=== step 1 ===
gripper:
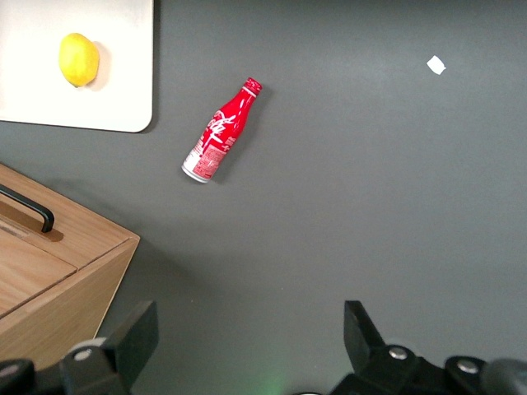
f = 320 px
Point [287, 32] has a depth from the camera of 517 mm.
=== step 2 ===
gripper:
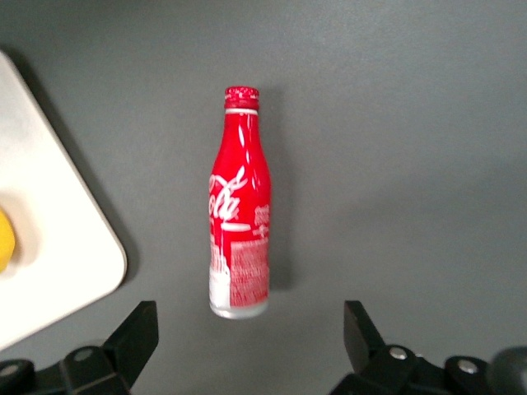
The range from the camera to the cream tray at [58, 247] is 323 mm.
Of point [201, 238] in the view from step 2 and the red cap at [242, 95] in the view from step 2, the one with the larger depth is point [201, 238] in the view from step 2.
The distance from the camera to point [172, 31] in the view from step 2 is 282 mm.
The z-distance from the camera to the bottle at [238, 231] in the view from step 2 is 247 mm.
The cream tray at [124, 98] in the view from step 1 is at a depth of 552 mm.
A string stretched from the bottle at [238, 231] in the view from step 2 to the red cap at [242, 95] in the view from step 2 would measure 105 mm.
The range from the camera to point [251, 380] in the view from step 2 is 319 mm.
